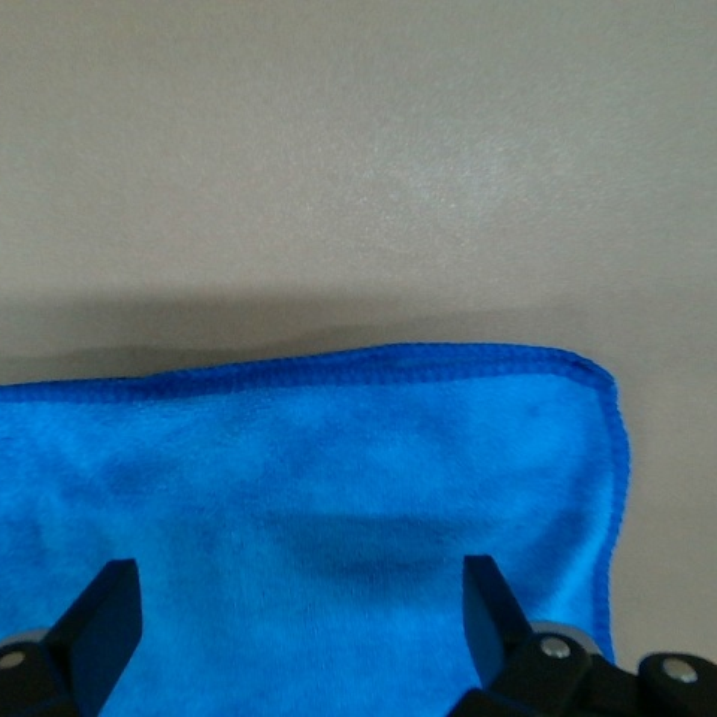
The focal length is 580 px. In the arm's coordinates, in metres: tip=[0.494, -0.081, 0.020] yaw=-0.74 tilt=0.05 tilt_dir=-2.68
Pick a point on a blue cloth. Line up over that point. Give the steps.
Blue cloth: at (298, 504)
Going straight down, the gripper lands at: (306, 533)
Gap right in the image ≈ -0.003 m
Gap up in the image ≈ 0.011 m
Image right, in the arm's axes = (cos(yaw), sin(yaw)) = (cos(-0.74), sin(-0.74)) = (0.738, -0.674)
Image up, in the arm's axes = (-sin(yaw), cos(yaw)) = (0.674, 0.738)
Move = gap right · image right + gap up · image up = -0.003 · (0.738, -0.674) + 0.011 · (0.674, 0.738) = (0.005, 0.010) m
Target = tip + move = (0.494, -0.081) + (0.005, 0.010) = (0.499, -0.071) m
Distance to move = √(0.005² + 0.010²) = 0.011 m
Lined up before the move (within 0.02 m)? 0.011 < 0.02, so yes
